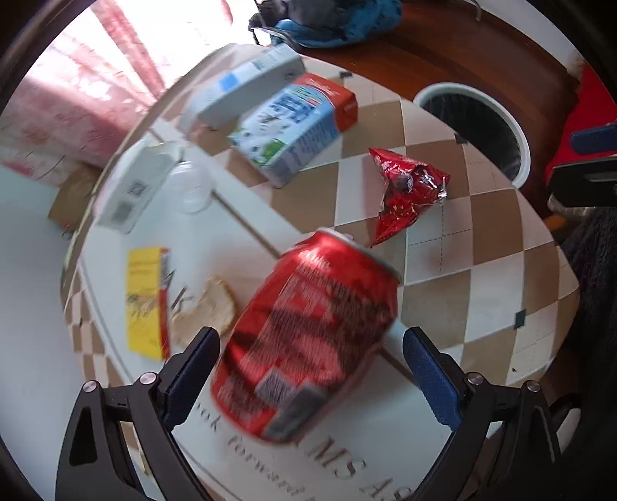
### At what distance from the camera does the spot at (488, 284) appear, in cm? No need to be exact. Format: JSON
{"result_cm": 12}

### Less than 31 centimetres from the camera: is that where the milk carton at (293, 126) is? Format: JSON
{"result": true}

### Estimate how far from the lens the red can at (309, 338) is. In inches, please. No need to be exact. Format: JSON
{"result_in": 3}

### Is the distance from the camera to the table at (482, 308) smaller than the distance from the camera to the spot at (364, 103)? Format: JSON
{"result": true}

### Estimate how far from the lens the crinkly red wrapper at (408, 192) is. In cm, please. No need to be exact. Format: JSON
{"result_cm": 11}

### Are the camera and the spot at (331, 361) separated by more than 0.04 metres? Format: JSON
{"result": true}

